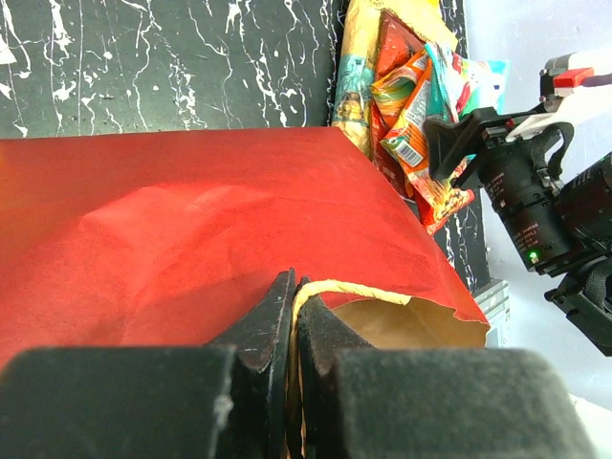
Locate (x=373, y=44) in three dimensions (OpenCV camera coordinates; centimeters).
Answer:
(9.7, -24.5, 48.8)

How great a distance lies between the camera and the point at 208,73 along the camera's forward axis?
1.319ft

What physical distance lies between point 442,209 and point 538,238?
0.212 meters

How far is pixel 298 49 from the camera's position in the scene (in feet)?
1.521

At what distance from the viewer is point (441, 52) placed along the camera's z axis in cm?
41.2

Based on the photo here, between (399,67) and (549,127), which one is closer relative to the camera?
(549,127)

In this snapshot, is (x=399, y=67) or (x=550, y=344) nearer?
(x=399, y=67)

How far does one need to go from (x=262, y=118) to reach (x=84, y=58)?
186 mm

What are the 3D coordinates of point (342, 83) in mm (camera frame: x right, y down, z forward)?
(56, -189, 476)

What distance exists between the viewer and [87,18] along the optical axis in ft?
1.101

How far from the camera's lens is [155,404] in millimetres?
30

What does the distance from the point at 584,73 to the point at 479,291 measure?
0.554m

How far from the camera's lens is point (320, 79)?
1.596 feet

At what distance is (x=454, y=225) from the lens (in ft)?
2.207

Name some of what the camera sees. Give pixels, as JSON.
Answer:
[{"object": "bag", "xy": [191, 220]}]

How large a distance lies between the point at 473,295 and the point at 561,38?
0.463 meters

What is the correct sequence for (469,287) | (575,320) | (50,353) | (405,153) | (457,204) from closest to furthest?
1. (50,353)
2. (575,320)
3. (405,153)
4. (457,204)
5. (469,287)

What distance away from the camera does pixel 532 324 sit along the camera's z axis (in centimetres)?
75.8
